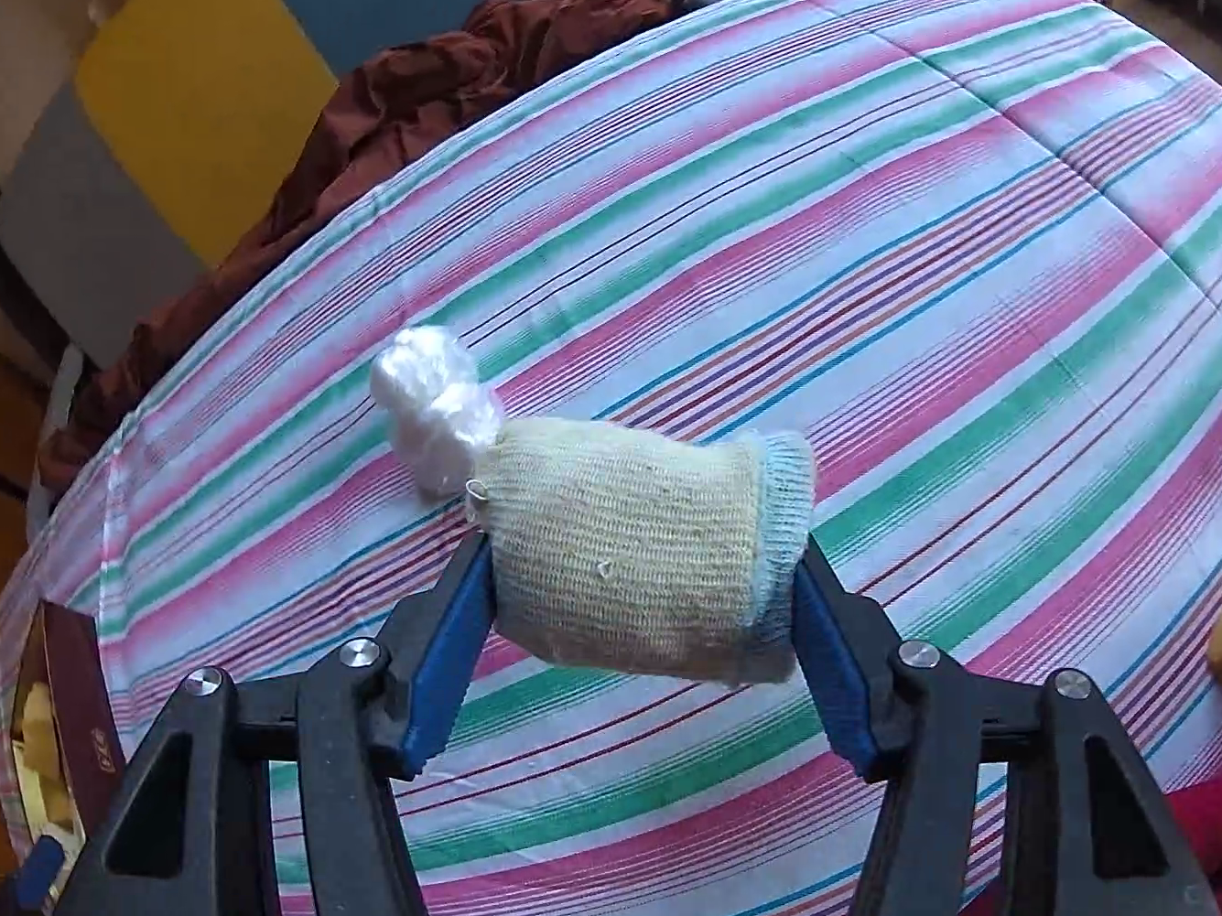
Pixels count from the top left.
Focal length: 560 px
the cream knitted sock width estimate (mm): 61
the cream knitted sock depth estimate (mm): 104
